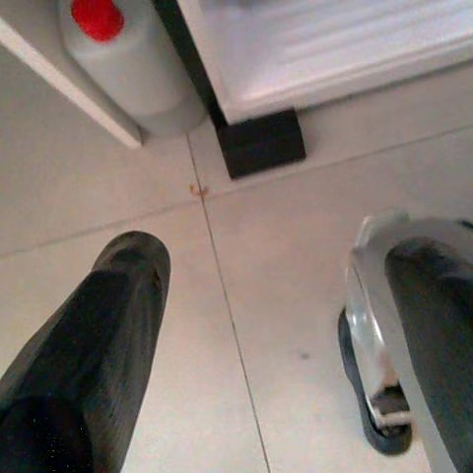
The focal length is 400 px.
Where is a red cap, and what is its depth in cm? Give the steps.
Position in the image: (98, 17)
Edge pixels: (75, 21), (123, 21)
Span in pixels = 123 - 75 = 48 px
Physical span ~ 4.1 cm
Distance from the camera = focal length * physical span / span in pixels = 400 * 4.1 / 48 = 34.2 cm
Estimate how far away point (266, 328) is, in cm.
54.9
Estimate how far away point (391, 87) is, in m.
0.559
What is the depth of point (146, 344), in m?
0.081
